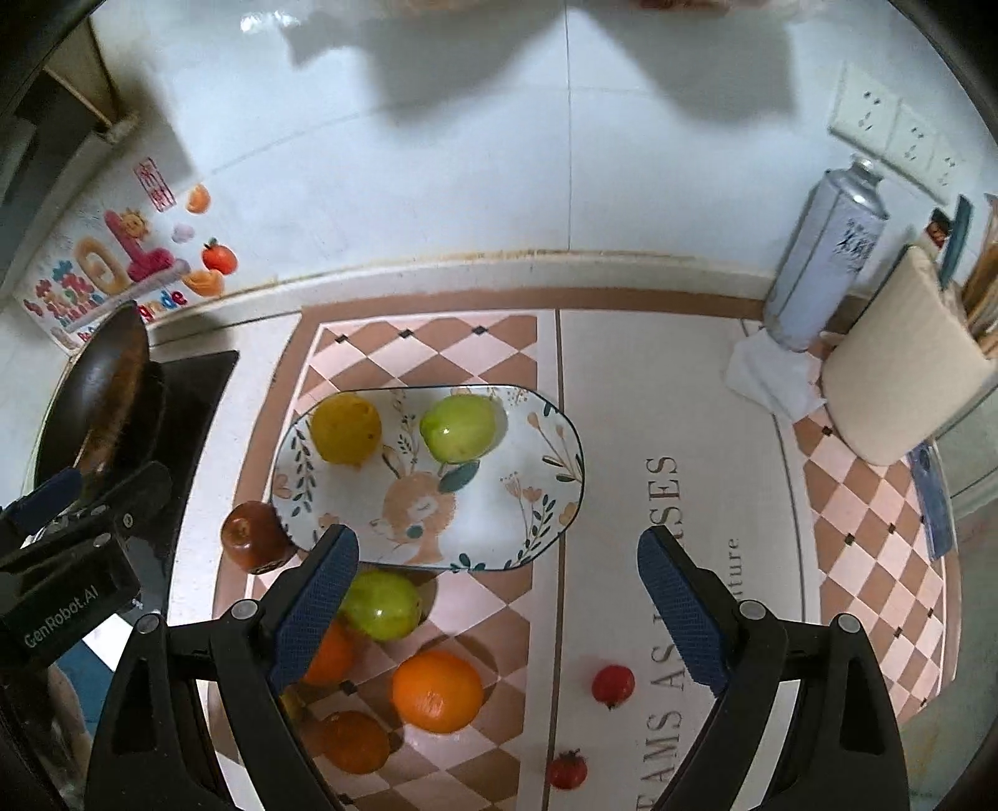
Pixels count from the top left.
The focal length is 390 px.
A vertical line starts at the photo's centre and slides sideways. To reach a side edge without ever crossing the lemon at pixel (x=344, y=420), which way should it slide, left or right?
right

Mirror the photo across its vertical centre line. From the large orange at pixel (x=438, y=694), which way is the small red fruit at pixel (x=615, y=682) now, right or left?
left

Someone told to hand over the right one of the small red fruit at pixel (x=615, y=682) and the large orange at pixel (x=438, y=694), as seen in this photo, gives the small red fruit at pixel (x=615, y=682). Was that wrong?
no

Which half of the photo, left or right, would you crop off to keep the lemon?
right

